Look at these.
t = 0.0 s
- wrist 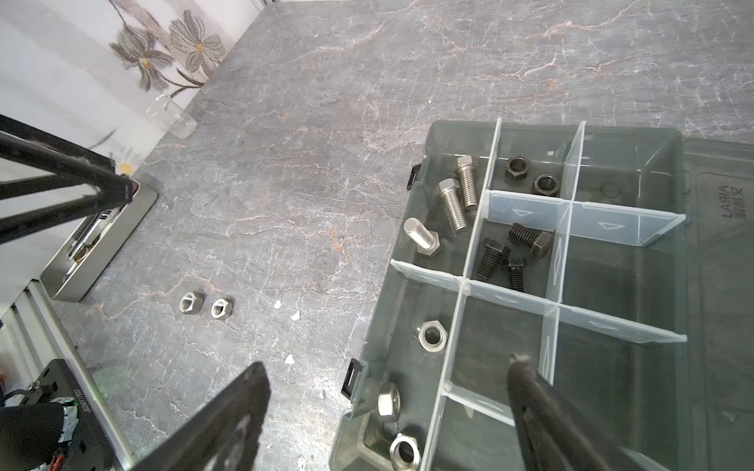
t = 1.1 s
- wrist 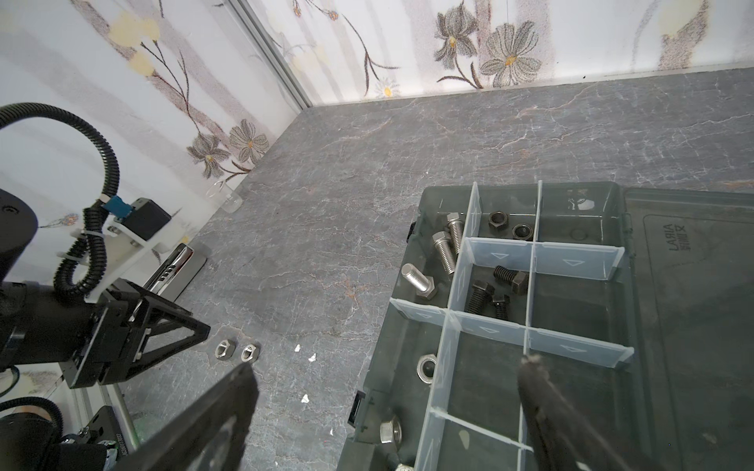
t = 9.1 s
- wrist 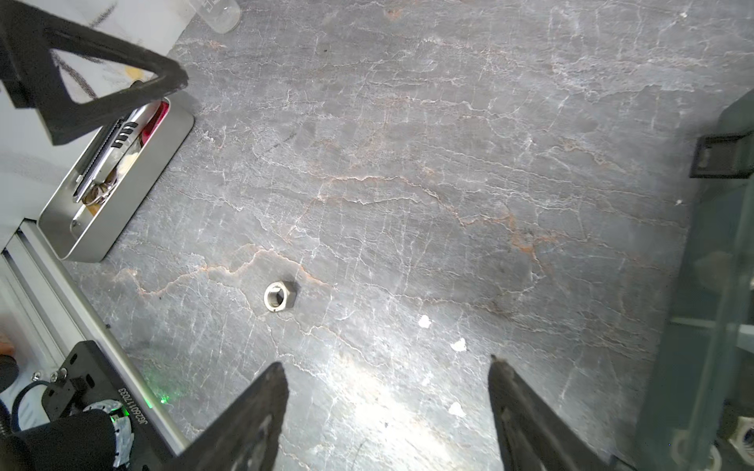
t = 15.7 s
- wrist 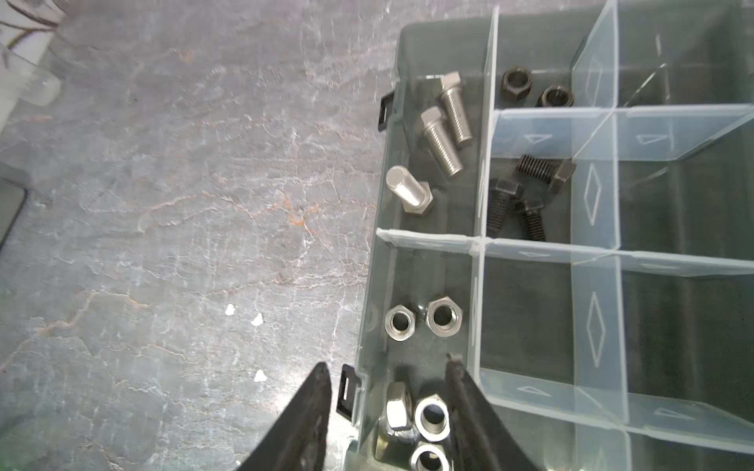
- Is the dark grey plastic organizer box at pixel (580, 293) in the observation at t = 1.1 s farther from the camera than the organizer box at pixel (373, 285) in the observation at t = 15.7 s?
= yes
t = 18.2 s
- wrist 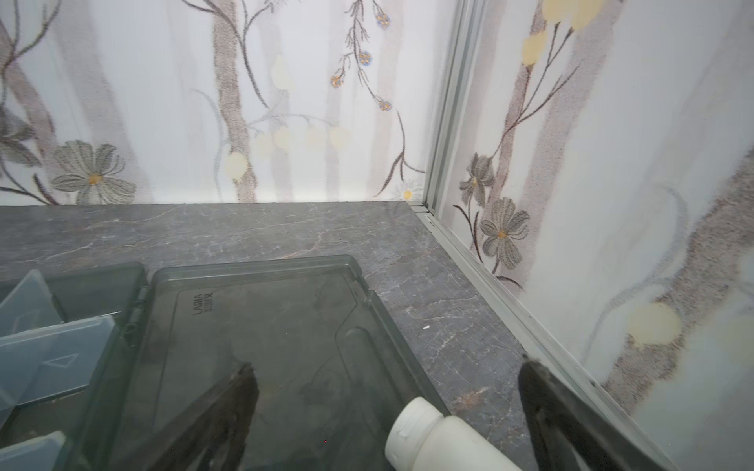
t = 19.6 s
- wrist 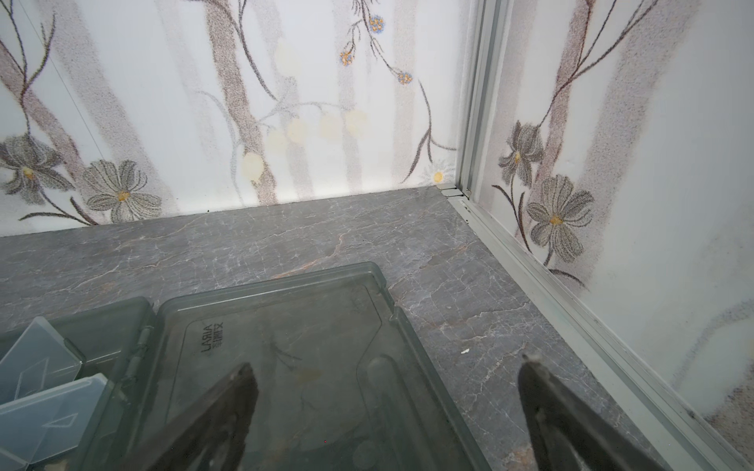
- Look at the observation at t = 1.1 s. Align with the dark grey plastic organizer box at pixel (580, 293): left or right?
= right
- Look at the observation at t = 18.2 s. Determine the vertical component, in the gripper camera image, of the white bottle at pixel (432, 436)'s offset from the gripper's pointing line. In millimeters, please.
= down by 80
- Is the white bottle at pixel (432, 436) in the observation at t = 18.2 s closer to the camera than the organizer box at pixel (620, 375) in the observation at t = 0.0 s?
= yes
